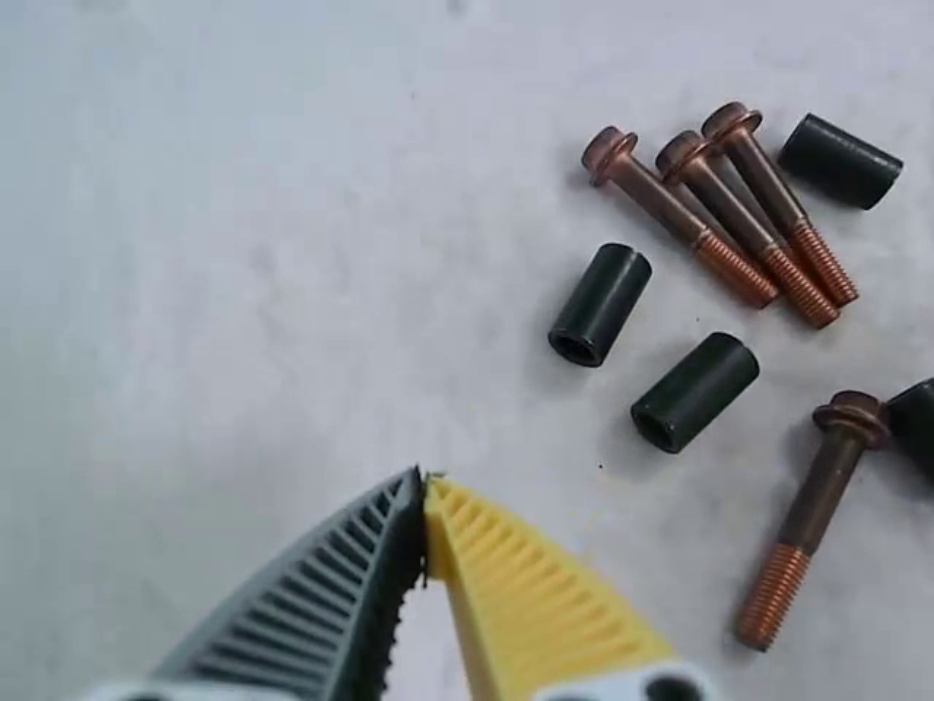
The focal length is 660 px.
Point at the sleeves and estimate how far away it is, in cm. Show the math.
Position in the image: (599, 305)
Edges: (569, 360), (631, 247)
Apparent span = √((631 - 569)² + (360 - 247)²) = 129 px
Real span ≈ 3.7 cm
Distance = focal length × real span / apparent span = 660 × 3.7 / 129 = 18.9 cm
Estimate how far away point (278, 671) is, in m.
0.081
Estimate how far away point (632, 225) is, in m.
0.215
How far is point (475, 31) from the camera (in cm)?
24.7
